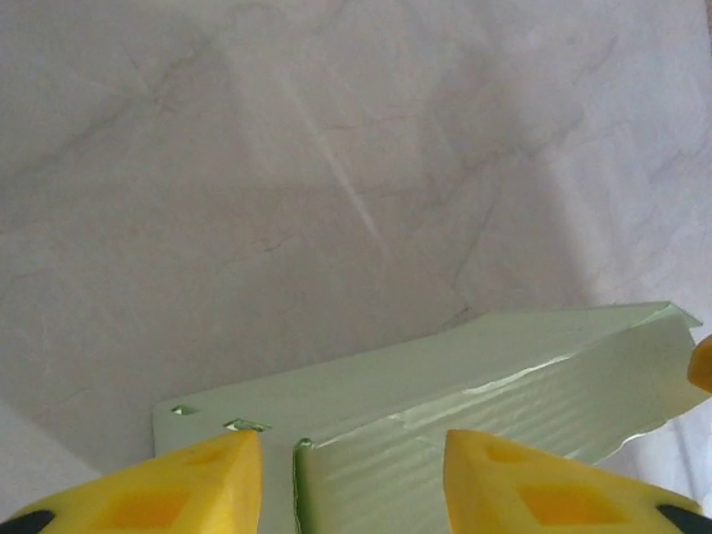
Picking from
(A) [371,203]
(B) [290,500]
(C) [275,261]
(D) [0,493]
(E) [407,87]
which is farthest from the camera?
(E) [407,87]

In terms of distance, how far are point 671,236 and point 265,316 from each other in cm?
42.7

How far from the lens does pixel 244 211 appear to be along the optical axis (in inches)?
8.02

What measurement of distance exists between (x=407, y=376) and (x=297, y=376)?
2.20 inches

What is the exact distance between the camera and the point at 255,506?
3.42 inches

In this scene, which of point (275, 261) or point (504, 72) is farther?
point (504, 72)

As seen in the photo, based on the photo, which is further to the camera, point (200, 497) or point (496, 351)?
point (496, 351)

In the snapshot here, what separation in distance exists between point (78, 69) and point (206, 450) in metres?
0.15

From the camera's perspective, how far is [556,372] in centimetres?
15.2

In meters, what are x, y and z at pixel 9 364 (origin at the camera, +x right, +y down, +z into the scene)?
(-0.107, 0.030, 0.152)

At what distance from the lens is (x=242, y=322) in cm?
20.0

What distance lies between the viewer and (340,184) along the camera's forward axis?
9.24 inches

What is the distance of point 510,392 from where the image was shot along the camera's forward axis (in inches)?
5.42

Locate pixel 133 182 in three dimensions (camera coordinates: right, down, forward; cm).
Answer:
(-7.9, -3.0, 17.7)

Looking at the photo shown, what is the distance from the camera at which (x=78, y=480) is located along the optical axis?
0.16m

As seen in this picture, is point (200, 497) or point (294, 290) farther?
point (294, 290)

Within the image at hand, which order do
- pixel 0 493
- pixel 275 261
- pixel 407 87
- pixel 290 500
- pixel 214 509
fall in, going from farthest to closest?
pixel 407 87 → pixel 275 261 → pixel 0 493 → pixel 290 500 → pixel 214 509

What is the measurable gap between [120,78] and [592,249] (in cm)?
33.3

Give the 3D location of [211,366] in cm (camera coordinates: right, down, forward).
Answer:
(-5.5, 3.8, 19.2)

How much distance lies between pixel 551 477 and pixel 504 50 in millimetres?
309

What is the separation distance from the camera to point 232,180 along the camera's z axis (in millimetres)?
201

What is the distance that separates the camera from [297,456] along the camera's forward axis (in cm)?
9.9

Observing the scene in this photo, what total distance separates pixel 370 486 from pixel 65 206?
13.3 cm
